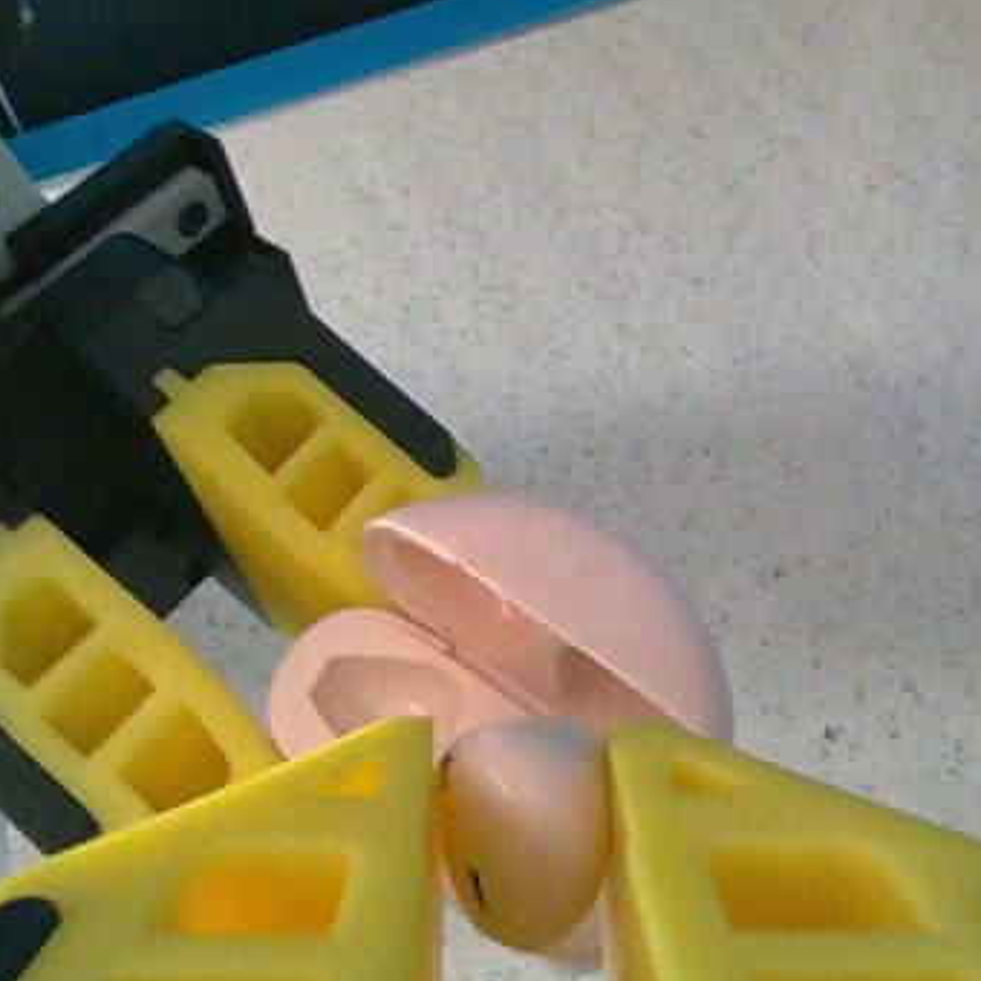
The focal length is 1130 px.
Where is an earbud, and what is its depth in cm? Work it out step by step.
Position in the image: (523, 792)
Edges: (523, 719), (523, 950)
Span in the image = 950 - 719 = 231 px
Physical span ~ 1.7 cm
Distance from the camera = focal length * physical span / span in the image = 1130 * 1.7 / 231 = 8.3 cm
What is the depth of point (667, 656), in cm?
11.4
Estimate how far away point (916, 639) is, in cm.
41.3
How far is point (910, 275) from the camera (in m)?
0.53
